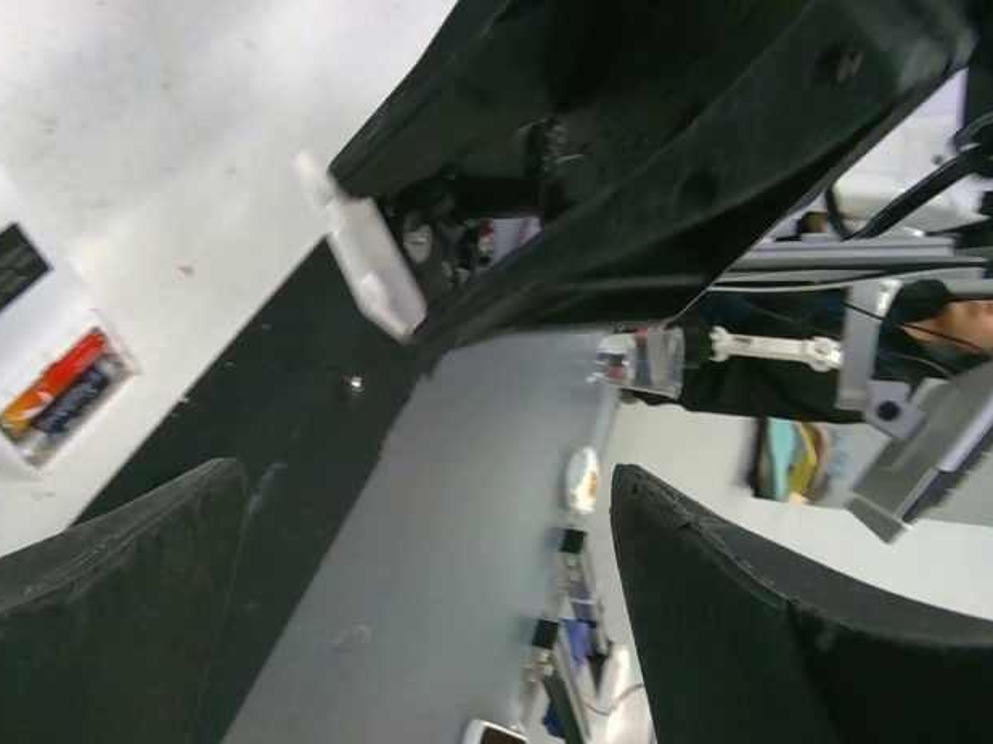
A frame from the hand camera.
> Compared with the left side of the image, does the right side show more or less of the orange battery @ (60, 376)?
less
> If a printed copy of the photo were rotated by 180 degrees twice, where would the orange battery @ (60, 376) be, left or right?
left
